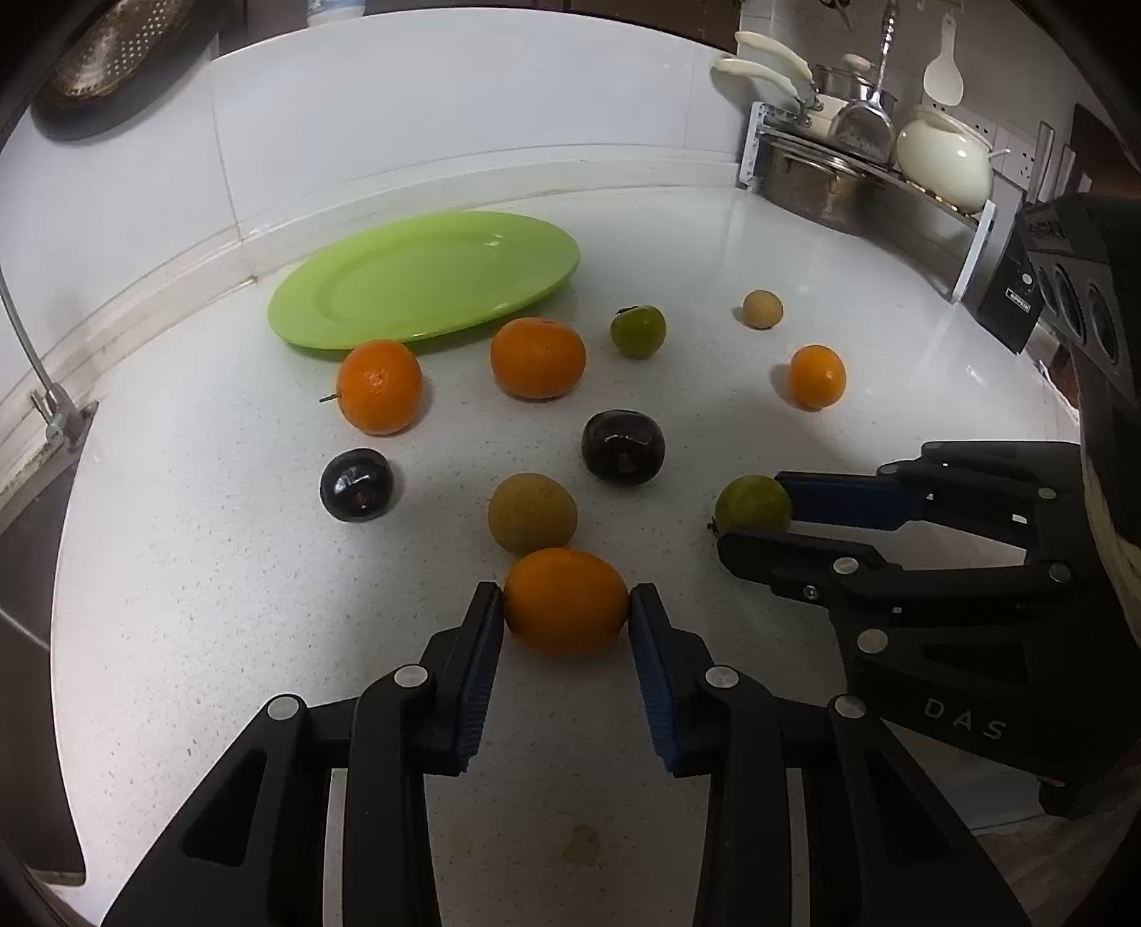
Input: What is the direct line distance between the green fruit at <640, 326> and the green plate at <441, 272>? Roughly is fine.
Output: 16 centimeters
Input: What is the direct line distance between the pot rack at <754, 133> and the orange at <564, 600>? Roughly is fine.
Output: 74 centimeters
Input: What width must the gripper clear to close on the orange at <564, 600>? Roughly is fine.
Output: 3 centimeters
